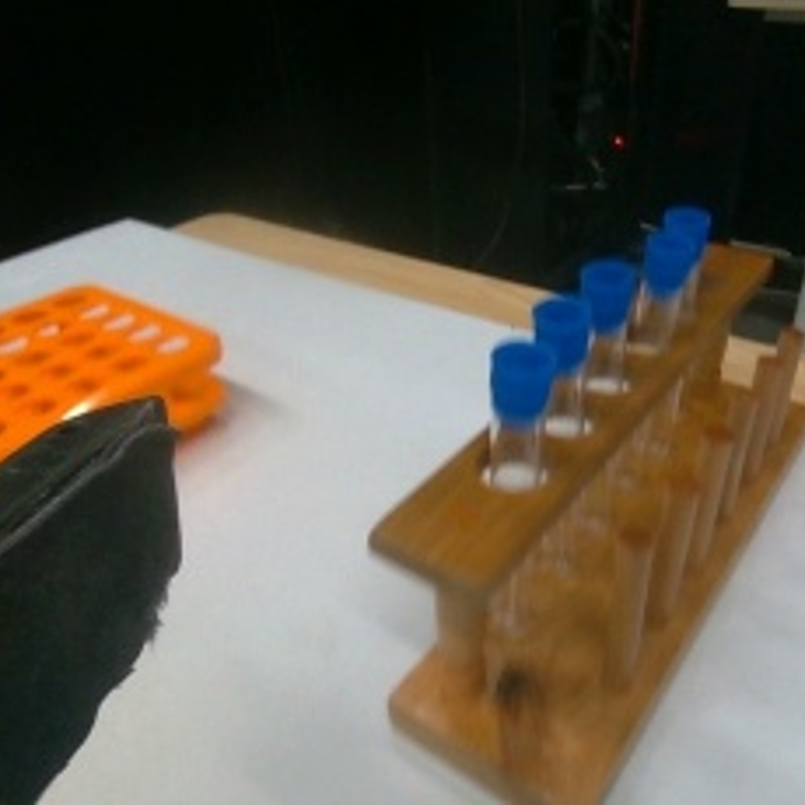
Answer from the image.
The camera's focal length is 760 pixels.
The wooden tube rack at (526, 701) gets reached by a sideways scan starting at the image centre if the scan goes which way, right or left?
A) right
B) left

A)

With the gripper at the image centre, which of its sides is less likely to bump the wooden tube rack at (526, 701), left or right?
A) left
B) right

A)

